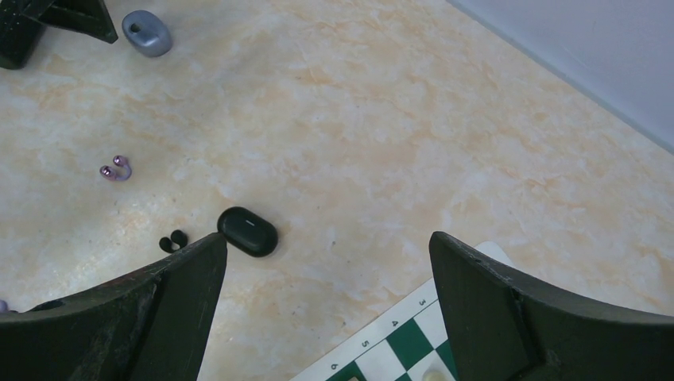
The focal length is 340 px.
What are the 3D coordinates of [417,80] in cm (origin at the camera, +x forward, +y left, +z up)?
(46.5, -10.9, 15.2)

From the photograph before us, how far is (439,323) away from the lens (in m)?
0.358

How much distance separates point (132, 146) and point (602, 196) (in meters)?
0.577

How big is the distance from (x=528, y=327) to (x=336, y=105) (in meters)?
0.393

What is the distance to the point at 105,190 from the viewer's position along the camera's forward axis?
1.228 feet

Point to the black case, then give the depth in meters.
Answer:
[248,230], 0.351 meters

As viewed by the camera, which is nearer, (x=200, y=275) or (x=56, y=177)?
(x=200, y=275)

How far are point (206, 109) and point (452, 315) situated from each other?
39.0cm

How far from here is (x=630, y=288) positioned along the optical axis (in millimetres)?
393

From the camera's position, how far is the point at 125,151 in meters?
0.393

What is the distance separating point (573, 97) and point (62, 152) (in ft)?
2.160

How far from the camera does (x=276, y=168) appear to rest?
15.82 inches

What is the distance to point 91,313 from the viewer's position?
0.215 ft

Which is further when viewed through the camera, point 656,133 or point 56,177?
point 656,133

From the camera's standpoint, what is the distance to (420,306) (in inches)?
14.26

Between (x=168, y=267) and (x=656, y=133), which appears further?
(x=656, y=133)

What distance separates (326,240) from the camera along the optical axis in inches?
14.89

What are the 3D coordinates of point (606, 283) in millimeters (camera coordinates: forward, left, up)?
(392, -311, -105)
